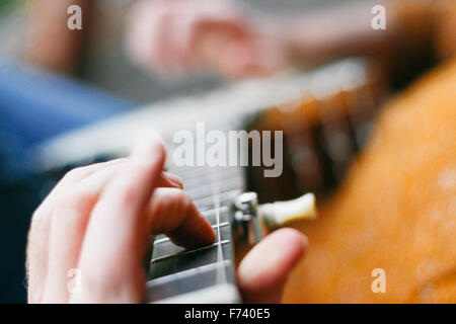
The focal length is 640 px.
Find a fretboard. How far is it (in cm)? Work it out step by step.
Pixel: (203, 259)
Edge pixels: (182, 301), (222, 167)
Apparent span = √((222 - 182)² + (301 - 167)²) = 140 px
Physical span ≈ 5.1 cm
Distance from the camera = focal length × physical span / apparent span = 640 × 5.1 / 140 = 23.3 cm
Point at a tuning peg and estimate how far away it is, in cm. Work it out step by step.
Pixel: (270, 215)
Edge pixels: (235, 220), (315, 207)
Apparent span = √((315 - 235)² + (220 - 207)²) = 81 px
Physical span ≈ 3.4 cm
Distance from the camera = focal length × physical span / apparent span = 640 × 3.4 / 81 = 26.9 cm
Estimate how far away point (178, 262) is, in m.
0.23
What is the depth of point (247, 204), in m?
0.26
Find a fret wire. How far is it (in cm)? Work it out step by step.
Pixel: (185, 273)
Edge pixels: (147, 285), (230, 261)
Apparent span = √((230 - 147)² + (285 - 261)²) = 86 px
Physical span ≈ 3.0 cm
Distance from the camera = focal length × physical span / apparent span = 640 × 3.0 / 86 = 22.3 cm
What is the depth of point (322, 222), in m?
0.34
